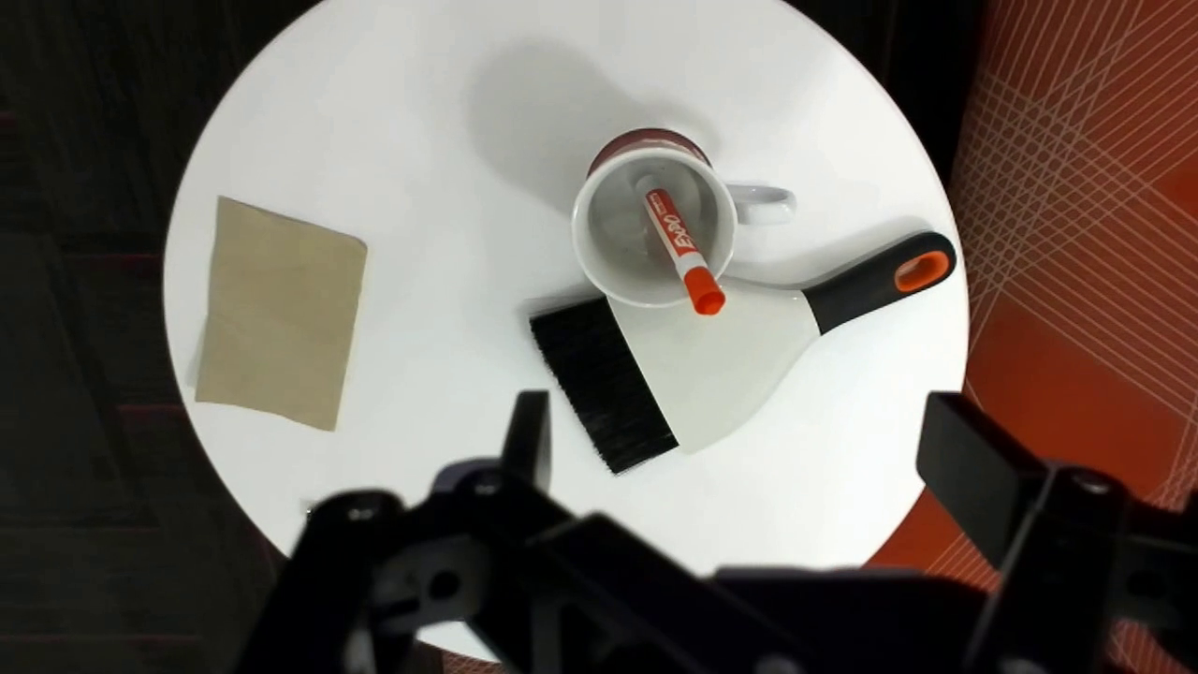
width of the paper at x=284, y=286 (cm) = 10.2
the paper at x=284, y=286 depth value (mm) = 492
